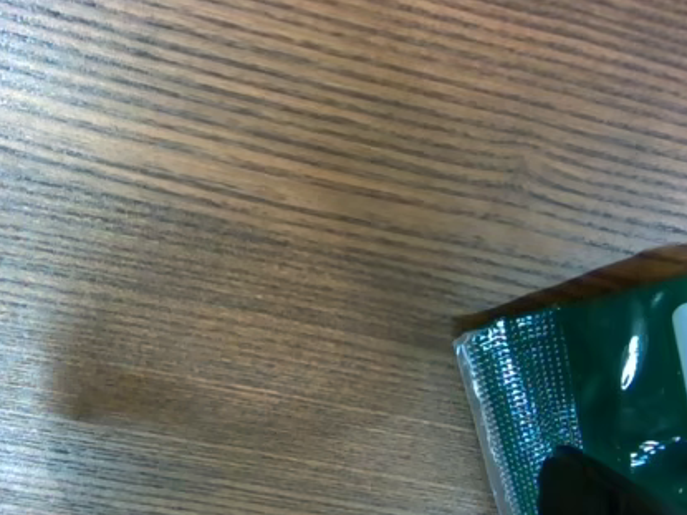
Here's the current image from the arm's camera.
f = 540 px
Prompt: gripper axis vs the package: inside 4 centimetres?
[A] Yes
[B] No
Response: [B] No

